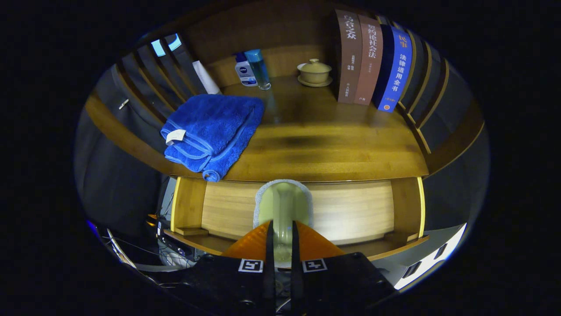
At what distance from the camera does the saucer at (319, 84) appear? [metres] 0.286 metres.
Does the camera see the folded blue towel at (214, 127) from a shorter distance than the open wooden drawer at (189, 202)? Yes.
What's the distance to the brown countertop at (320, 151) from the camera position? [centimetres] 22.8 centimetres.
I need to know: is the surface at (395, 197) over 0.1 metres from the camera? Yes.
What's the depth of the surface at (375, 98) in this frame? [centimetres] 23.6 centimetres.
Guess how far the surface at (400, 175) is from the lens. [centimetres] 18.2 centimetres.
